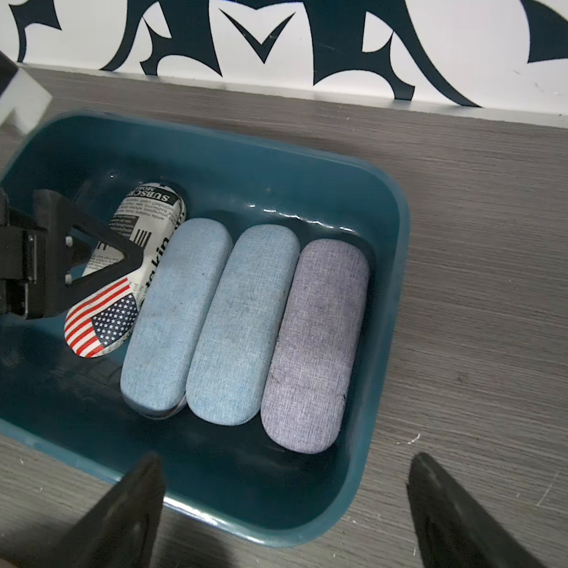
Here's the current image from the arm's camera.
claw tip to the teal storage tray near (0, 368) distance (cm): 31.5
lateral gap from the fingertips to the heathered light-blue oblong fabric case near (230, 363) (cm): 4.6 to the left
the heathered light-blue oblong fabric case near (230, 363) forward offset from the jaw tips along the approach axis (cm): 12.1
